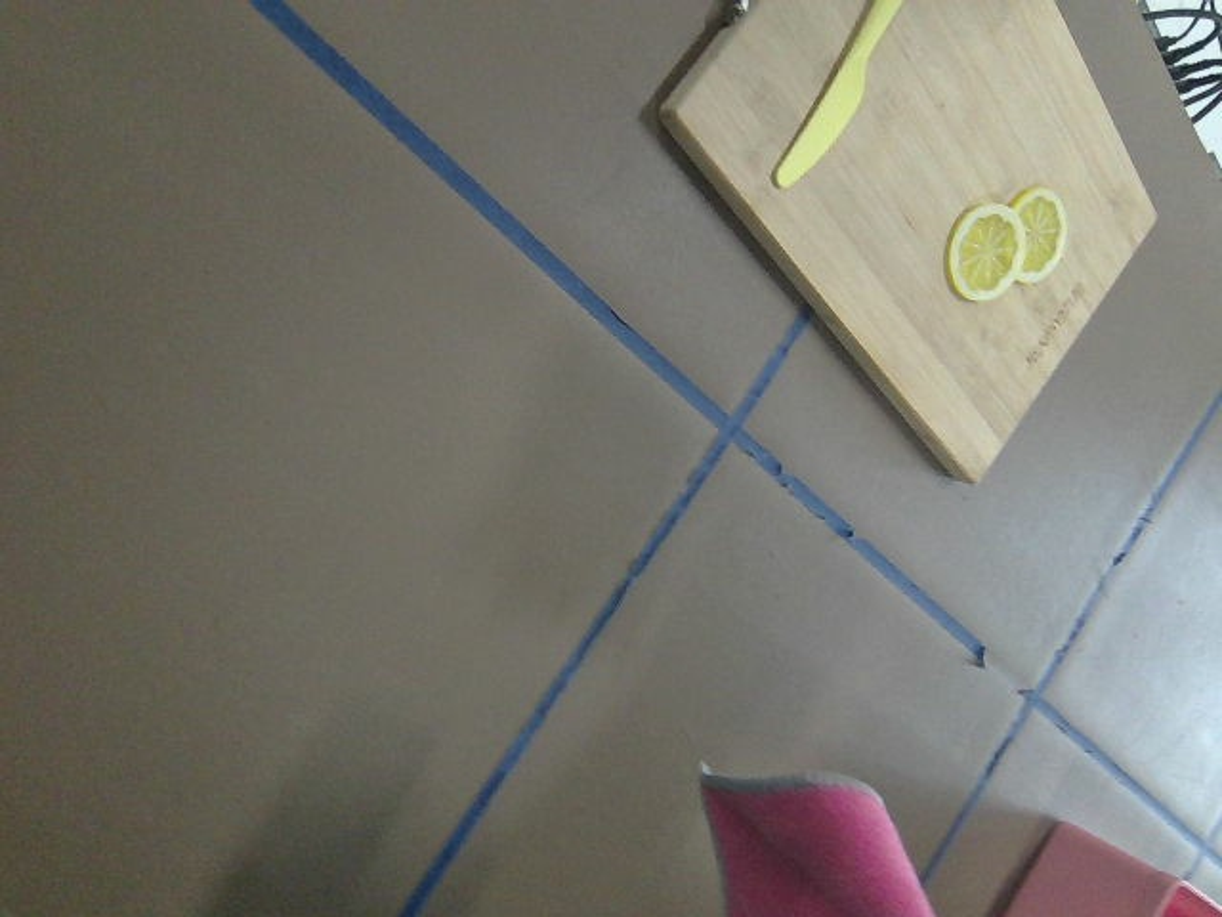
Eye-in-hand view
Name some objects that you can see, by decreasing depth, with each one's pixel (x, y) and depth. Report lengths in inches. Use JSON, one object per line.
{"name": "lemon slice", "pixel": [1041, 209], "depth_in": 22.3}
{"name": "lemon slice", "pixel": [986, 245], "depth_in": 21.6}
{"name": "wooden cutting board", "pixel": [965, 102], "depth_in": 20.4}
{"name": "yellow knife", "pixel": [841, 98], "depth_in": 18.7}

